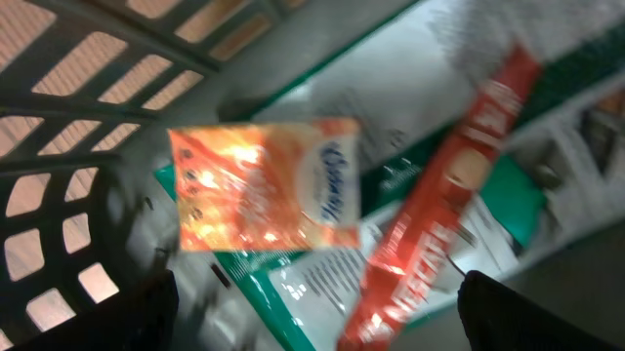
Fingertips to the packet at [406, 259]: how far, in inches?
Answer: Close to 2.4 inches.
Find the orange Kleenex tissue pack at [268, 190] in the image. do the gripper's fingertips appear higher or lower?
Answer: The gripper's fingertips are lower in the image.
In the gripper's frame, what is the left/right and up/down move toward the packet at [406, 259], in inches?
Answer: Shift 1.6 inches to the right and 0.9 inches down.
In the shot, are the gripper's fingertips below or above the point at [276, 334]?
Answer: The gripper's fingertips appear above the point at [276, 334] in the shot.
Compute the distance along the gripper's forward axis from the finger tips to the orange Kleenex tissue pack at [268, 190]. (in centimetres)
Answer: Around 3.8 centimetres to go.
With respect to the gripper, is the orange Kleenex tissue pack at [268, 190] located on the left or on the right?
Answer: From what I can see, left.
